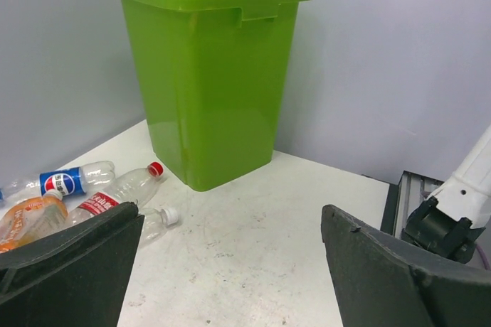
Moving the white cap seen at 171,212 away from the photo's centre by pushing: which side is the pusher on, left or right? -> right
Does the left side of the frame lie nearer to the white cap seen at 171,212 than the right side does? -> yes
